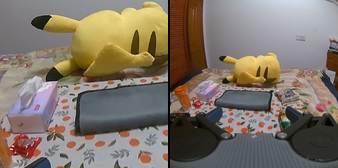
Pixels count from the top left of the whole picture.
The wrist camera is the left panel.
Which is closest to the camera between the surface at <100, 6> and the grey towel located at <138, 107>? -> the grey towel located at <138, 107>
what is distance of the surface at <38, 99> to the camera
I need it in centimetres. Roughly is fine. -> about 51 cm
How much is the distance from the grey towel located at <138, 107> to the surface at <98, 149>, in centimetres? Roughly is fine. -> about 16 cm
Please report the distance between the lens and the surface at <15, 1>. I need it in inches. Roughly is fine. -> about 66 in
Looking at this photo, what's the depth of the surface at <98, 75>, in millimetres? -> about 714 mm
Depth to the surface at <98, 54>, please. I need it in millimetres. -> about 662 mm
